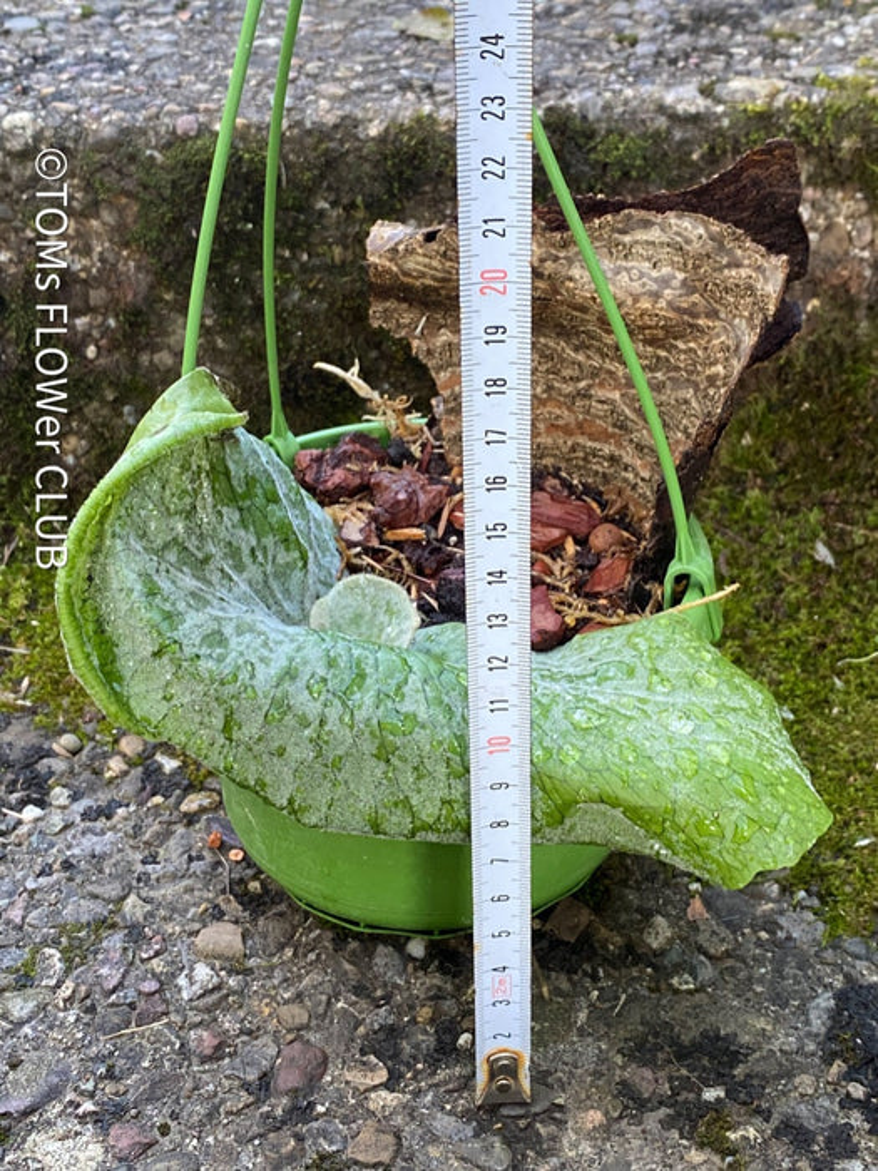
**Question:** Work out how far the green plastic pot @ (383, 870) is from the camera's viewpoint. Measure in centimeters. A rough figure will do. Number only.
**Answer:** 48

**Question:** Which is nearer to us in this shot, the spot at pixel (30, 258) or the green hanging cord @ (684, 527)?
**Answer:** green hanging cord @ (684, 527)

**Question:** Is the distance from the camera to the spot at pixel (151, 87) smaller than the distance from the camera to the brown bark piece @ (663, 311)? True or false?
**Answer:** false

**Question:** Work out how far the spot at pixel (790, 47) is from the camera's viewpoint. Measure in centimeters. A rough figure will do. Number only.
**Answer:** 68

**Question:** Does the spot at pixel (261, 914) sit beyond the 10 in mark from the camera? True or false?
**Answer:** true

